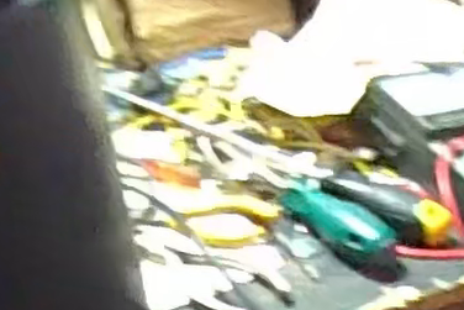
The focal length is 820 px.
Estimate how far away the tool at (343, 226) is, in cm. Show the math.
Edges: (290, 186), (405, 274)
True span across the view: about 9.1 cm
Span in pixels = sqrt((405 - 290)^2 + (274 - 186)^2) = 145 px
Distance from the camera = focal length * true span / span in pixels = 820 * 9.1 / 145 = 51.5 cm
